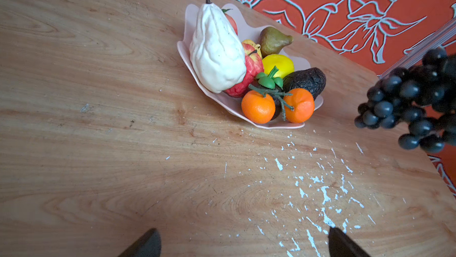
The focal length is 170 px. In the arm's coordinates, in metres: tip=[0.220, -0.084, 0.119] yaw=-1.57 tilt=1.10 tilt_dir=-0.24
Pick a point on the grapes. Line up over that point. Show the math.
Grapes: pixel (410, 89)
Going straight down, the gripper lands at: (198, 247)
Error right in the picture ≈ 0.199 m
Error up in the picture ≈ 0.149 m
Picture right, in the arm's axes = (cos(yaw), sin(yaw)) = (cos(-1.57), sin(-1.57)) = (0.001, -1.000)
Picture up, in the arm's axes = (-sin(yaw), cos(yaw)) = (1.000, 0.001)
Move = error right × picture right + error up × picture up = 0.199 × (0.001, -1.000) + 0.149 × (1.000, 0.001) = (0.149, -0.199) m
Goal = tip + move = (0.220, -0.084) + (0.149, -0.199) = (0.369, -0.283) m
Distance to move = √(0.149² + (-0.199)²) = 0.249 m
Lined up already (within 0.02 m)? 0.249 ≥ 0.02, so no
